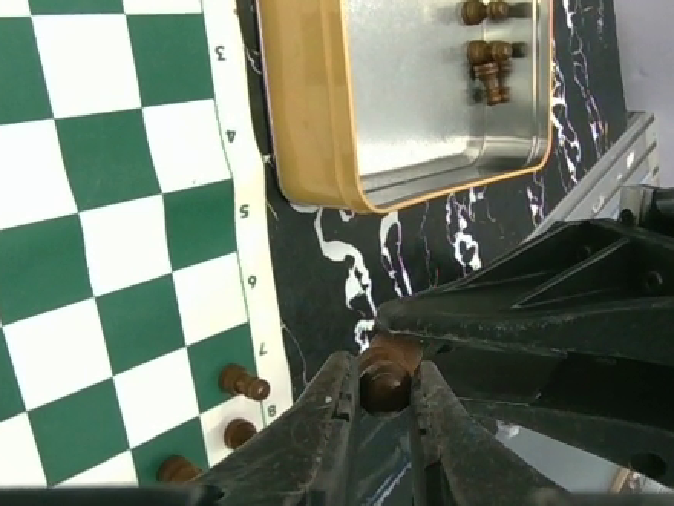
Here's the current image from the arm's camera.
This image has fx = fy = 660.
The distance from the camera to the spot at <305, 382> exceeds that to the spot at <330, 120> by 73mm.
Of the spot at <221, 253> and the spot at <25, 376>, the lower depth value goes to the spot at <25, 376>.
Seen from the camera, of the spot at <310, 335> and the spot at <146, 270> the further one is the spot at <310, 335>.
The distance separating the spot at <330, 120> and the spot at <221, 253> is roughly 83mm.
